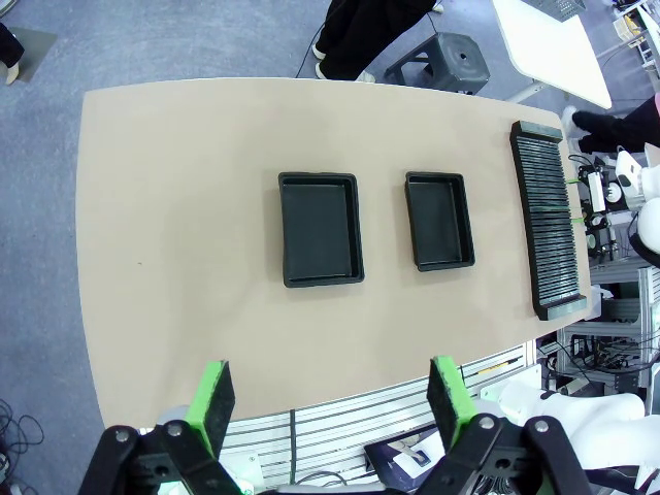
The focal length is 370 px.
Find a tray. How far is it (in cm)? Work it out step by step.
Pixel: (320, 201)
Endpoints: (318, 174), (324, 285)
Span in the image = sqrt((324 - 318)^2 + (285 - 174)^2) = 111 px
Real span ≈ 18.9 cm
Distance = focal length * real span / span in the image = 370 * 18.9 / 111 = 63.0 cm
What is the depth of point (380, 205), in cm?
68.6
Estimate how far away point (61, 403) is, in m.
1.140
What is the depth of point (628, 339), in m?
1.503
